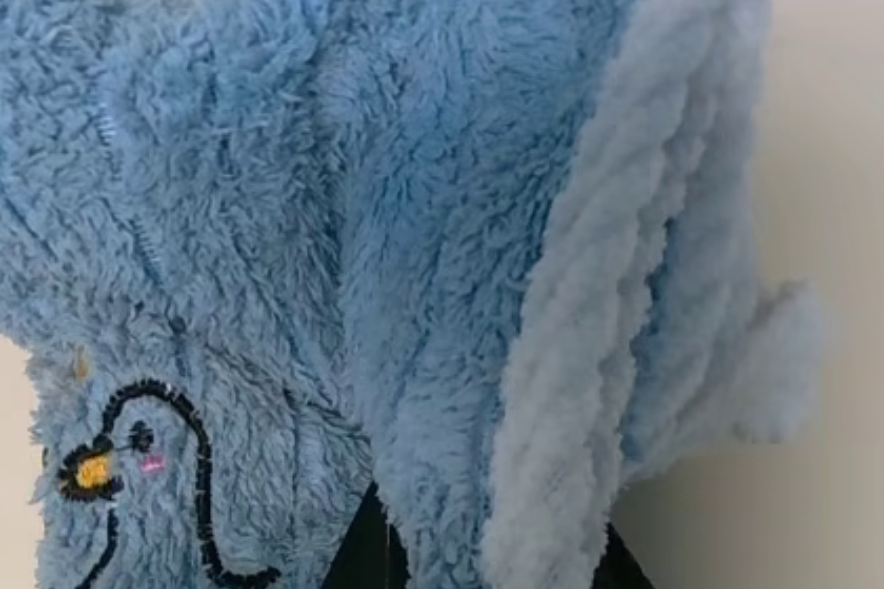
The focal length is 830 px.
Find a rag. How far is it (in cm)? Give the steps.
Location: (291, 327)
Edge pixels: (42, 448), (817, 336)
Size in the image = √((817 − 42)² + (448 − 336)²) = 783 px
Real size ≈ 10.4 cm
Depth = focal length × real size ÷ size in the image = 830 × 10.4 ÷ 783 = 11.0 cm
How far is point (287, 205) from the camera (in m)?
0.11
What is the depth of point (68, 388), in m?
0.12
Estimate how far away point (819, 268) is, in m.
0.14
